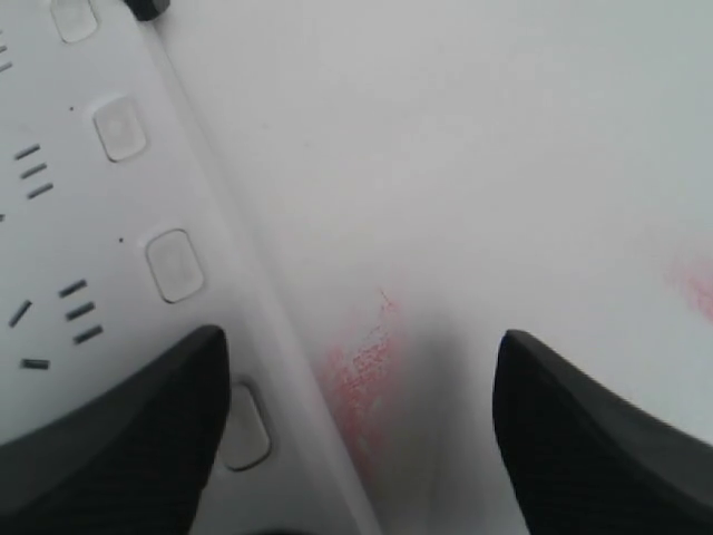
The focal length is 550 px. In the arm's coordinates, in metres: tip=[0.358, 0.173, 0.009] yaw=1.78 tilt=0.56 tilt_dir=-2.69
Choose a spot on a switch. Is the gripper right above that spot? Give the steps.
Switch: pixel (243, 425)
Going straight down, the gripper lands at: (374, 390)
Gap right in the picture: about -0.027 m
Gap up in the picture: about -0.007 m
Picture right, in the arm's axes = (cos(yaw), sin(yaw)) = (cos(1.78), sin(1.78)) = (-0.208, 0.978)
Picture up, in the arm's axes = (-sin(yaw), cos(yaw)) = (-0.978, -0.208)
Move = gap right * picture right + gap up * picture up = -0.027 * (-0.208, 0.978) + (-0.007) * (-0.978, -0.208) = (0.012, -0.025) m
Target = tip + move = (0.358, 0.173) + (0.012, -0.025) = (0.370, 0.148) m
Distance to move = sqrt(0.012^2 + (-0.025)^2) = 0.028 m
Lined up (within 0.02 m)? 0.028 >= 0.02, so no
